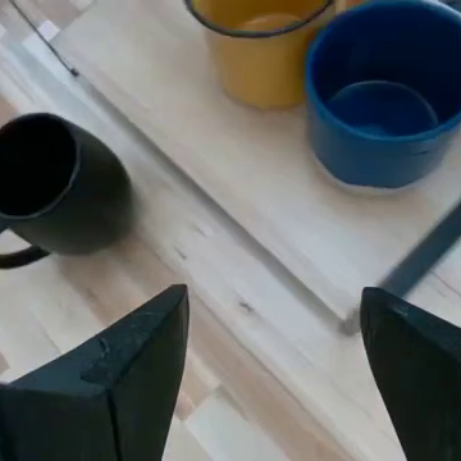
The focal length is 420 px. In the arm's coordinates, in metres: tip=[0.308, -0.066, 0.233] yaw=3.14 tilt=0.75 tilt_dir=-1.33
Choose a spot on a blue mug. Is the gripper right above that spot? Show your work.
Blue mug: at (401, 88)
Going straight down, the gripper lands at: (319, 361)
Offset right in the image ≈ 0.080 m
Offset up in the image ≈ 0.196 m
Image right, in the arm's axes = (cos(yaw), sin(yaw)) = (cos(3.14), sin(3.14)) = (-1.000, 0.002)
Image up, in the arm's axes = (-sin(yaw), cos(yaw)) = (-0.002, -1.000)
Move = offset right × image right + offset up × image up = 0.080 × (-1.000, 0.002) + 0.196 × (-0.002, -1.000) = (-0.080, -0.196) m
New position = tip + move = (0.308, -0.066) + (-0.080, -0.196) = (0.228, -0.262) m
Length of the move = √((-0.080)² + (-0.196)²) = 0.212 m
Lined up (within 0.02 m)? 0.212 ≥ 0.02, so no
